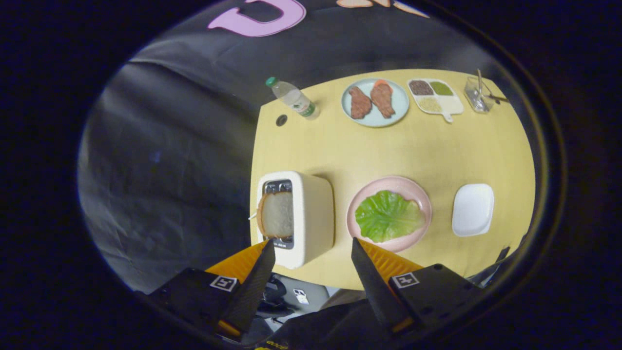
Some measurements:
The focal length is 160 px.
The camera is separated from the green leaf at 388,215 by 33 cm.
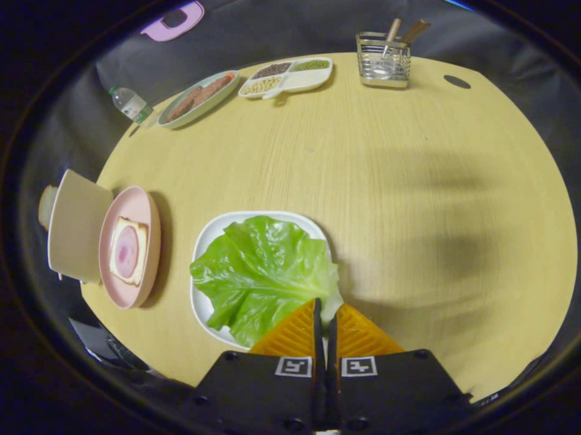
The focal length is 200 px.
The camera is separated from the white tray at 205,237 by 20 cm.
